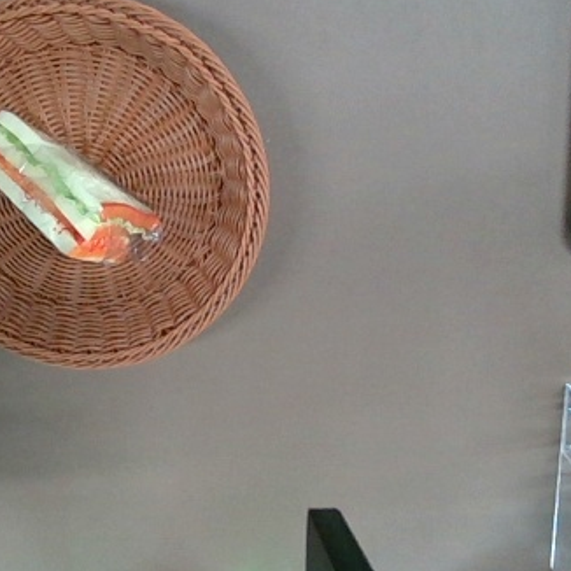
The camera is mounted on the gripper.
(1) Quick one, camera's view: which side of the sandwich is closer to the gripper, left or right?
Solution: Right.
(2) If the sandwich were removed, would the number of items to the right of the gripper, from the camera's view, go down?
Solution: No.
